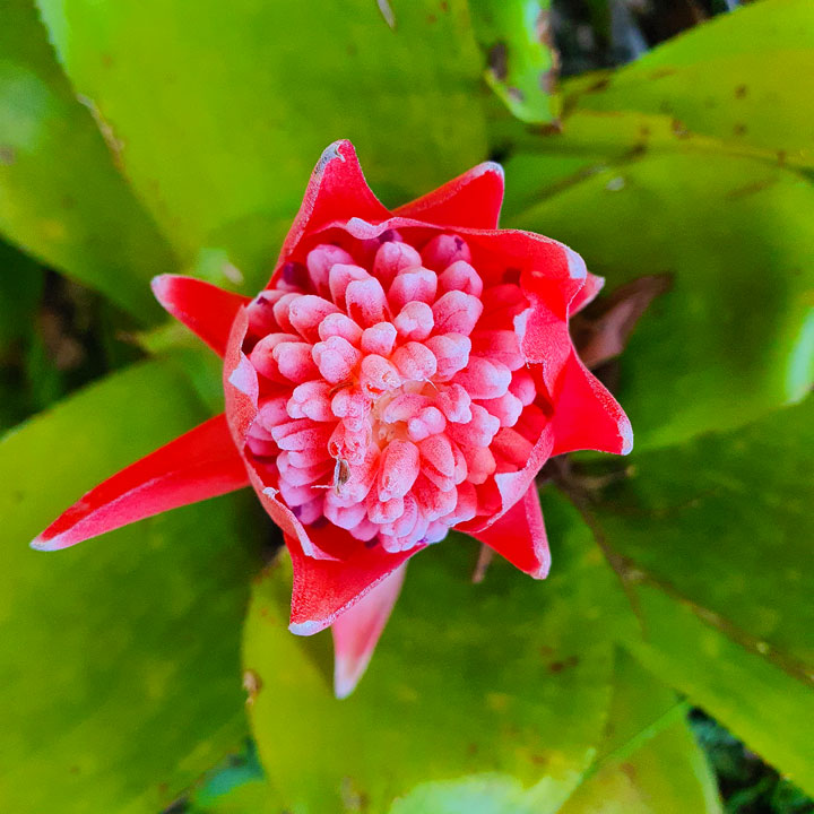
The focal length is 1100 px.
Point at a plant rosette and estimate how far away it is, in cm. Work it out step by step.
Position in the image: (380, 395)
Endpoints: (41, 548), (570, 250)
Size in the image = √((570 − 41)² + (548 − 250)²) = 607 px
True size ≈ 11.7 cm
Distance = focal length × true size / size in the image = 1100 × 11.7 / 607 = 21.2 cm
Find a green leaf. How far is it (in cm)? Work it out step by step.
Position in the image: (712, 273)
Endpoints: (622, 132), (771, 408)
Size in the image = √((771 − 622)² + (408 − 132)²) = 314 px
True size ≈ 6.6 cm
Distance = focal length × true size / size in the image = 1100 × 6.6 / 314 = 23.1 cm
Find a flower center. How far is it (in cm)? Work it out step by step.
Position in the image: (389, 387)
Endpoints: (373, 242), (407, 547)
Size in the image = √((407 − 373)² + (547 − 242)²) = 307 px
True size ≈ 5.9 cm
Distance = focal length × true size / size in the image = 1100 × 5.9 / 307 = 21.1 cm
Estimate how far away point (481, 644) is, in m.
0.25
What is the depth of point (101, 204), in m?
0.29
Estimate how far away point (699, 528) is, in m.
0.25
